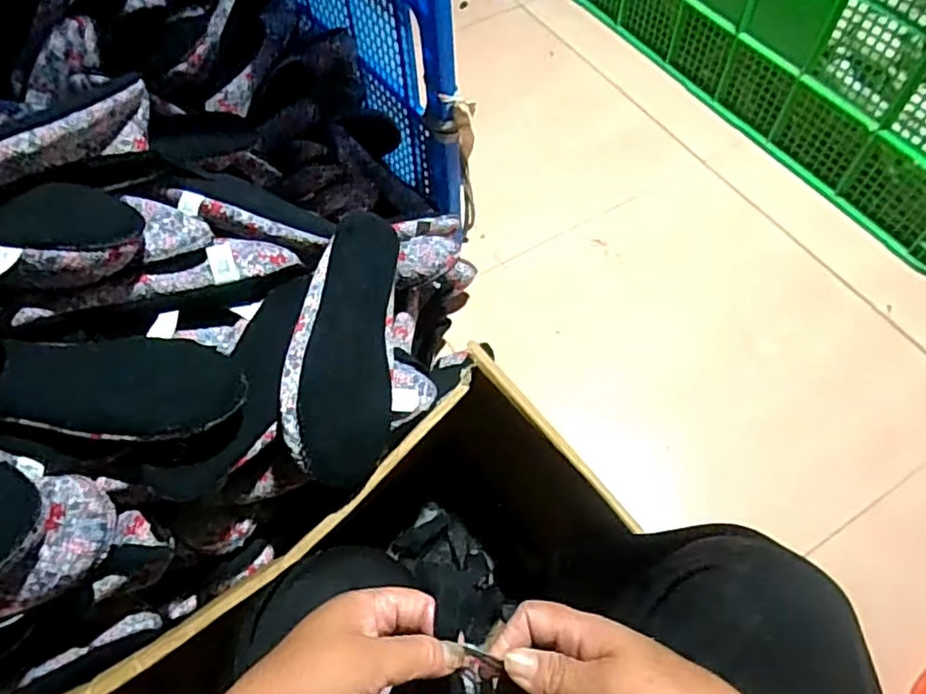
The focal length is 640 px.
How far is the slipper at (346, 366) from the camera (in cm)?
60.1
